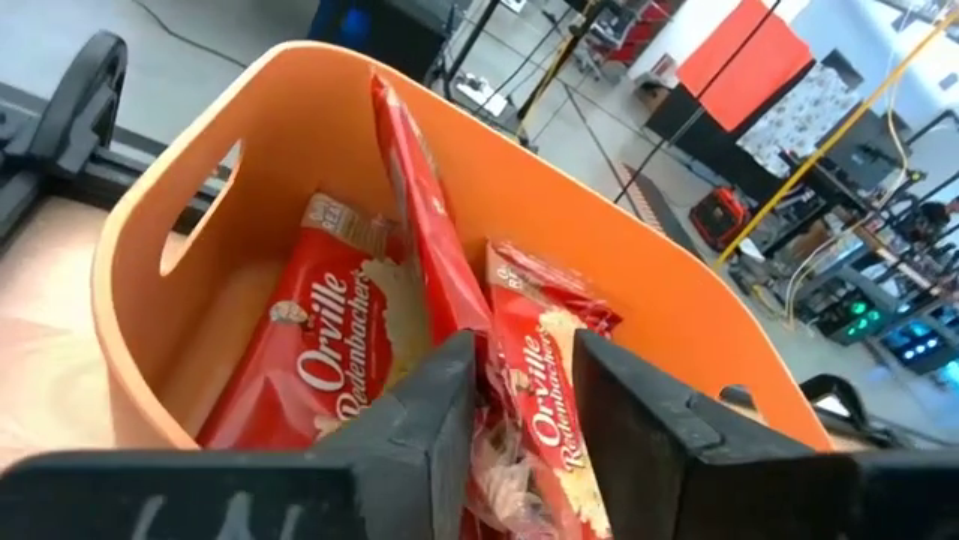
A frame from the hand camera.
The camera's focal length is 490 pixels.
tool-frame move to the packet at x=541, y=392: 2 centimeters to the right, then 7 centimeters down, then 9 centimeters forward.
